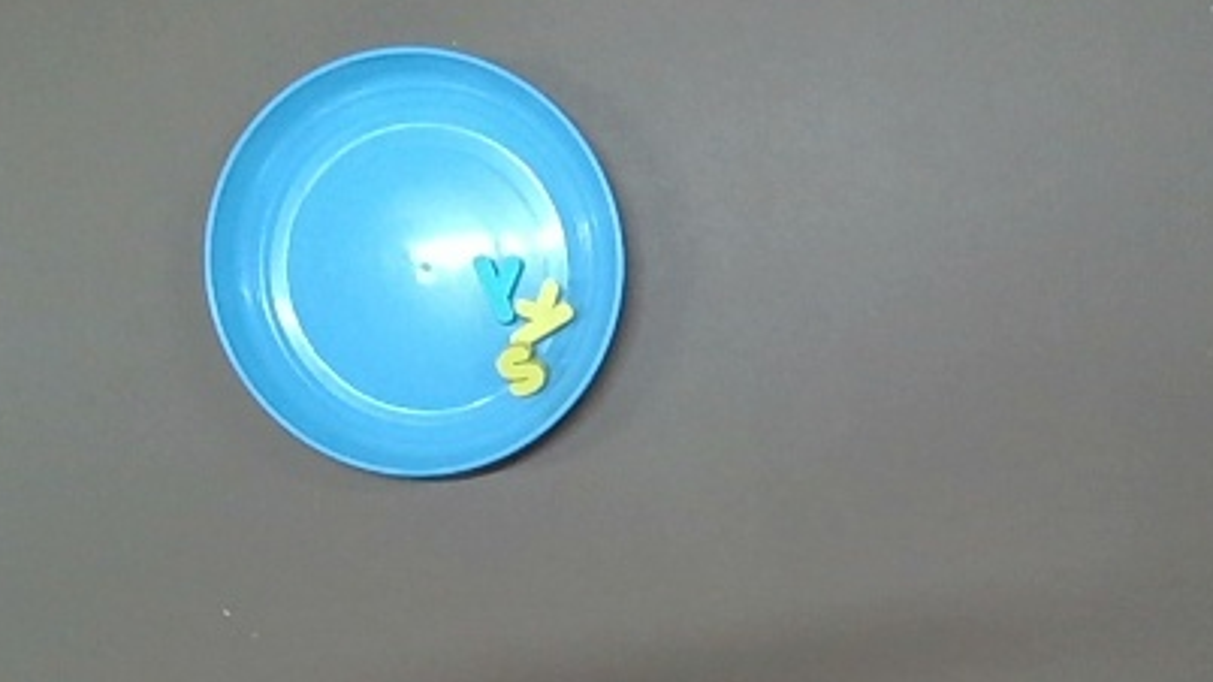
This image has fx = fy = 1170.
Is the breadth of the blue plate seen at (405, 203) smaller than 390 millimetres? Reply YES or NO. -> YES
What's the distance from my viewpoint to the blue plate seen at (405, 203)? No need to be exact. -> I'd estimate 0.56 metres.
